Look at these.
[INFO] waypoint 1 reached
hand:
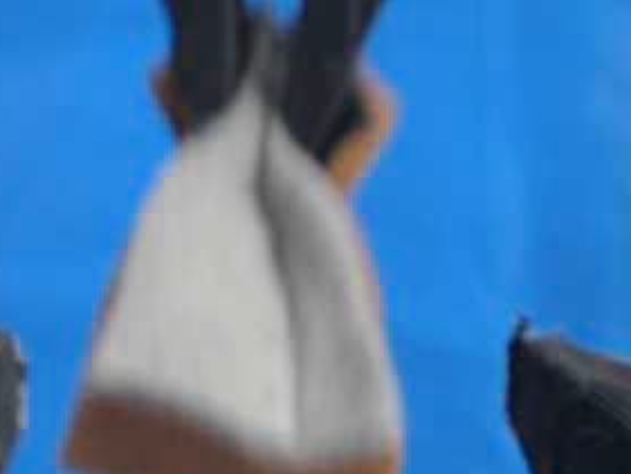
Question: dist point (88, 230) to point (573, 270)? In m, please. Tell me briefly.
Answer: It's about 0.138 m.

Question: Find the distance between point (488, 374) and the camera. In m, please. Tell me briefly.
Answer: Roughly 0.387 m.

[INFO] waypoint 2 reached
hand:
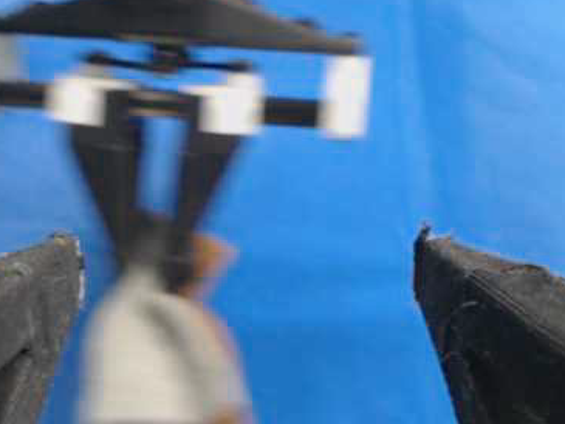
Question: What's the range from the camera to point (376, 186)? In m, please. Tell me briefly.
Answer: About 0.440 m.

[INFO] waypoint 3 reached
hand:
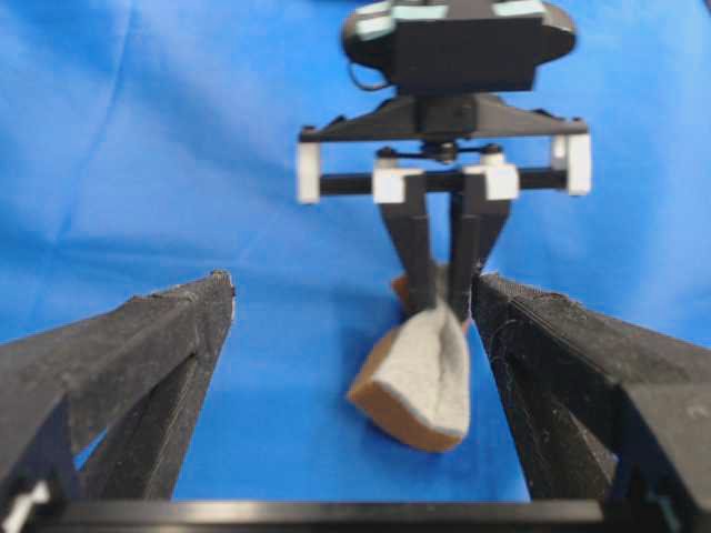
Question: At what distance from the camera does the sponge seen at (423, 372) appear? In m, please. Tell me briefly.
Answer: Close to 0.324 m.

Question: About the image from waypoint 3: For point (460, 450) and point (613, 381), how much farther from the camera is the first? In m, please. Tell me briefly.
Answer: Point (460, 450) sits 0.264 m further back.

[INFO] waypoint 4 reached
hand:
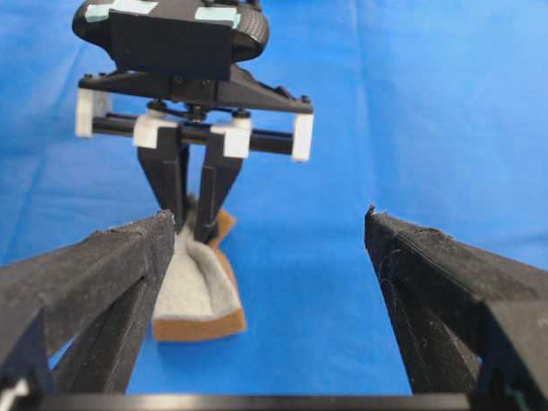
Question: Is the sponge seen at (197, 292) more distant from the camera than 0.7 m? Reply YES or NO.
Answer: NO.

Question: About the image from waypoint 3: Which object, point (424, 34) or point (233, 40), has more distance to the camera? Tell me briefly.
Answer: Point (233, 40) is further away.

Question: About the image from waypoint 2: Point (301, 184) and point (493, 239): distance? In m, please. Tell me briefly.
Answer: I get 0.086 m.

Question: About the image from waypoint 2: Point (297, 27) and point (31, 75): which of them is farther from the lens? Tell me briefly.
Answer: My answer is point (31, 75).

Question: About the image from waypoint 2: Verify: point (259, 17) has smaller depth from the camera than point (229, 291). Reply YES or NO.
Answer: YES.

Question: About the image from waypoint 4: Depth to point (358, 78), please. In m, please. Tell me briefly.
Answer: I'd say 0.507 m.

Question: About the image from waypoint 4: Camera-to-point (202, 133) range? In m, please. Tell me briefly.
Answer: 0.332 m.

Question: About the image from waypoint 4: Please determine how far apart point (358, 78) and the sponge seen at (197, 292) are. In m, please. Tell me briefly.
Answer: Approximately 0.262 m.

